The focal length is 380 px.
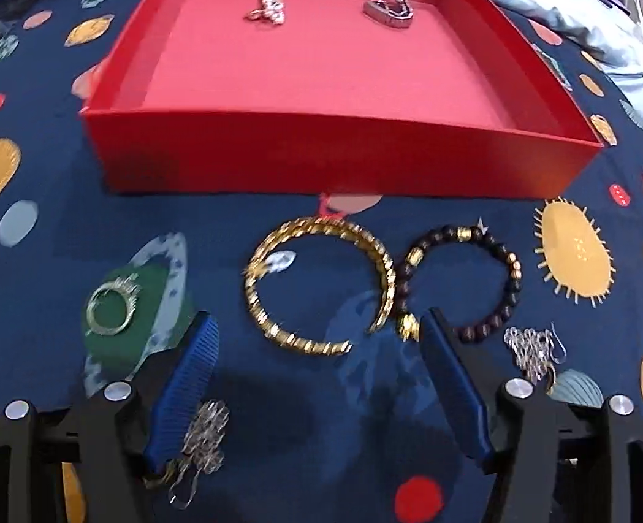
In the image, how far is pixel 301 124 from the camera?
126 mm

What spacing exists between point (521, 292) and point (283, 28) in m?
0.228

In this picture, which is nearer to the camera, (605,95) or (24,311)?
(24,311)

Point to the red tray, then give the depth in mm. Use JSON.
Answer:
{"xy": [335, 160], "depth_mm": 147}

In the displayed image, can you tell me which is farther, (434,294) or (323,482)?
(434,294)

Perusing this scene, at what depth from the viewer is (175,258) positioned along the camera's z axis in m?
0.146

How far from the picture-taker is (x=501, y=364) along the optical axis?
14.9cm

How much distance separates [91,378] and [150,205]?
79mm

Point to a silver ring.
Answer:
(111, 308)

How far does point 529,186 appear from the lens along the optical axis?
0.177m

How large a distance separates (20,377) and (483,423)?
0.159 metres

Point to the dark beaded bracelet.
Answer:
(464, 283)

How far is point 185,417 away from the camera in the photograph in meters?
0.086

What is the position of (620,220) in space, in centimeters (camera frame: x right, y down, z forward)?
(21.2, -2.1, 20.4)

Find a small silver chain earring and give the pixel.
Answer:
[203, 442]

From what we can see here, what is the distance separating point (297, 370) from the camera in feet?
0.448

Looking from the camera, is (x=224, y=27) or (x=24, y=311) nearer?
(x=24, y=311)

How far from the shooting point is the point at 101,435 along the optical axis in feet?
0.199

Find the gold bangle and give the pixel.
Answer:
(320, 286)

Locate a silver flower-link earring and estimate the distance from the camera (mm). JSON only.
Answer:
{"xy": [534, 351], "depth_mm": 154}

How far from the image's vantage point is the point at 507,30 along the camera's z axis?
20.8cm

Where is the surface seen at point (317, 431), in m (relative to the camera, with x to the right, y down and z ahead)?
(-0.001, 0.062, 0.127)

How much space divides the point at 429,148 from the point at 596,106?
0.919 feet
